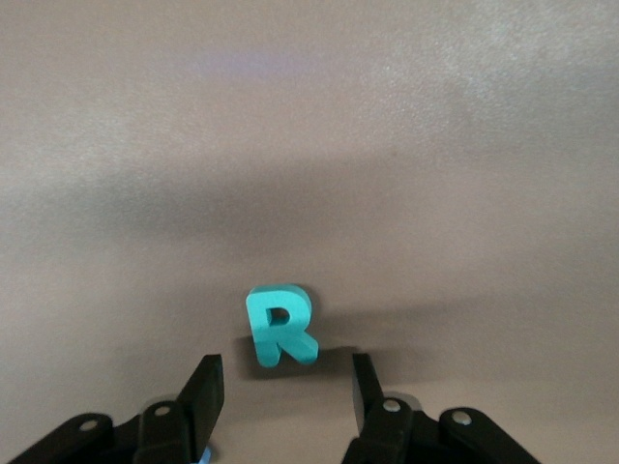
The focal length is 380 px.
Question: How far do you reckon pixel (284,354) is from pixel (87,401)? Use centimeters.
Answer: About 10.3 centimeters.

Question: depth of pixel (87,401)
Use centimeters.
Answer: About 18.0 centimeters.

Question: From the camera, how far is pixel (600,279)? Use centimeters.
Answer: About 14.3 centimeters.

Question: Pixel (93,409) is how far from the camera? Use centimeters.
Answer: About 18.1 centimeters.

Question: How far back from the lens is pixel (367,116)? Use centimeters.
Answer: About 13.7 centimeters.

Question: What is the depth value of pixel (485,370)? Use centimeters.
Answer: About 15.7 centimeters.

